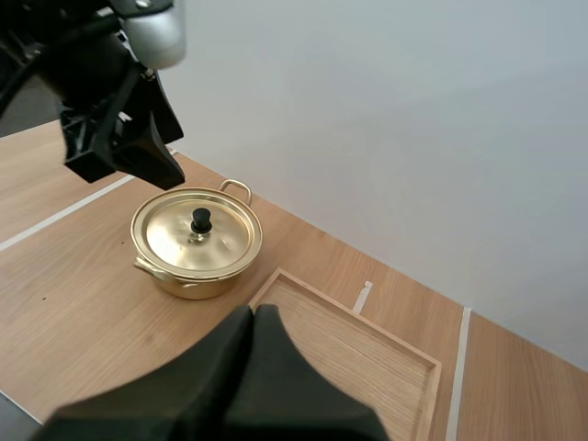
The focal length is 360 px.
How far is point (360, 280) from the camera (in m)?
0.579
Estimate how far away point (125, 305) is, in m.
0.449
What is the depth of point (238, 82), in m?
0.561
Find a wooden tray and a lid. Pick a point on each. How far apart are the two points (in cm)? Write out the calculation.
Wooden tray: pixel (374, 367), depth ~ 46.2 cm
Lid: pixel (197, 233), depth ~ 46.4 cm
Difference in the image plane ~ 28.9 cm
Depth difference = 46.4 - 46.2 = 0.2 cm
Total distance = sqrt(difference in the image plane**2 + depth difference**2) = sqrt(28.9**2 + 0.2**2) = 28.9 cm
